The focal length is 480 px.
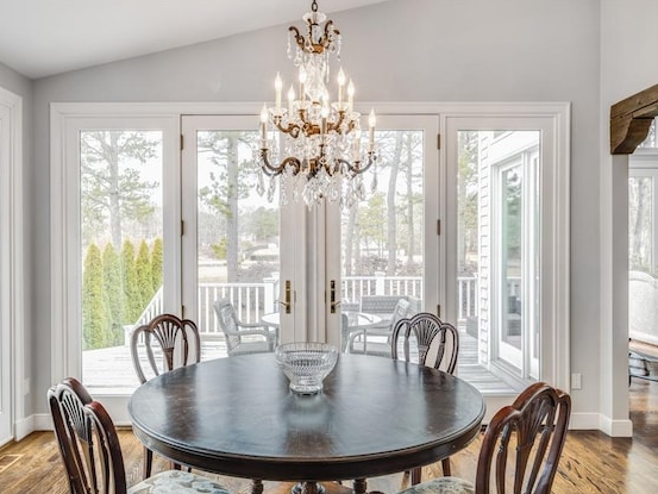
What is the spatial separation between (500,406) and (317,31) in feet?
9.92

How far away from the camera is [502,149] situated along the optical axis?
142 inches

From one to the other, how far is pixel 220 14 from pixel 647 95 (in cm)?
277

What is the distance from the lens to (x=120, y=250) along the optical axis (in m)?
3.44

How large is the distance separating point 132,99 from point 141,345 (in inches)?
71.8

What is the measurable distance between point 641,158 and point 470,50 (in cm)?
302

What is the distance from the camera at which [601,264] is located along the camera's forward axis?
3552mm

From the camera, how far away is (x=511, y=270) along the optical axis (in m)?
3.67

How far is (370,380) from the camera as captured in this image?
6.92 ft

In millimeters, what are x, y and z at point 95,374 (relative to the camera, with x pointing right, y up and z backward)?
(-1738, -948, -3474)

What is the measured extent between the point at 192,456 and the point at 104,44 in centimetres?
282

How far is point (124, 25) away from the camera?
2932 millimetres

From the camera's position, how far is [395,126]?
3.47 m

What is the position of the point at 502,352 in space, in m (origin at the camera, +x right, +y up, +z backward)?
(1.33, -0.81, -3.69)

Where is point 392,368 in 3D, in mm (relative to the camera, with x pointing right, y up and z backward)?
(305, -590, -2320)

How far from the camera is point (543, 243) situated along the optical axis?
11.7 ft

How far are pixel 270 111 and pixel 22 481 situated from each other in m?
2.51

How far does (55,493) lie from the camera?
8.28 feet
